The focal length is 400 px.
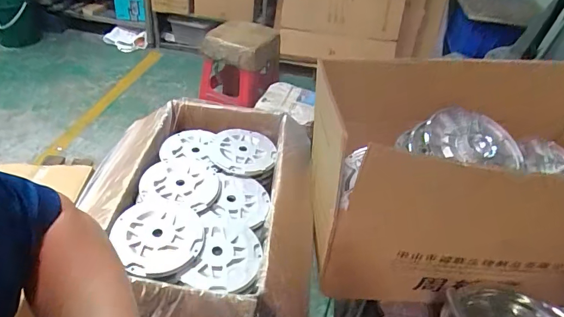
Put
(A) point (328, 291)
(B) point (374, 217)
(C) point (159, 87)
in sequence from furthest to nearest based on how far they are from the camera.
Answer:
(C) point (159, 87)
(A) point (328, 291)
(B) point (374, 217)

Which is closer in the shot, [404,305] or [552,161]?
[552,161]

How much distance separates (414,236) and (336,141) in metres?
0.228

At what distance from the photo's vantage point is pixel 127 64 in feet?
8.467

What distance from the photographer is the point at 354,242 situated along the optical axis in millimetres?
631

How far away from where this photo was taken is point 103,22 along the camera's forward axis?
2573 millimetres

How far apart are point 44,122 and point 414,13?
207.6 centimetres

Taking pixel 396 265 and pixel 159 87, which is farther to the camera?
pixel 159 87

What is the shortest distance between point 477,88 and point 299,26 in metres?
1.840

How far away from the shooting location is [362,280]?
0.678 m

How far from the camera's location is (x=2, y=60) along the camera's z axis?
2275 millimetres

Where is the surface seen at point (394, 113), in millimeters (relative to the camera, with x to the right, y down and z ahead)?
(209, -84, 782)

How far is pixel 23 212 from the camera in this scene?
0.307m

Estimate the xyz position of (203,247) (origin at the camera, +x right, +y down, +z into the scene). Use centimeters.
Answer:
(-12.0, 13.4, 60.5)

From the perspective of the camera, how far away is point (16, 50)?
7.487 feet

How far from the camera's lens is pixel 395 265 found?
0.643 m

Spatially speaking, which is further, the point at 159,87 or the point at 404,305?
the point at 159,87

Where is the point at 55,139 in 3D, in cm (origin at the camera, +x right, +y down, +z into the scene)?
(-115.0, -9.6, 194.6)

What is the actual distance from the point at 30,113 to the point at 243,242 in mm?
2025

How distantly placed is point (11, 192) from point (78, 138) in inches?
70.27

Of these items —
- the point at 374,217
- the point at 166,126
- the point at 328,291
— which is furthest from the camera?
the point at 166,126

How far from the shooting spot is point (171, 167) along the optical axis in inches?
28.60

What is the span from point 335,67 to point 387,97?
0.382ft
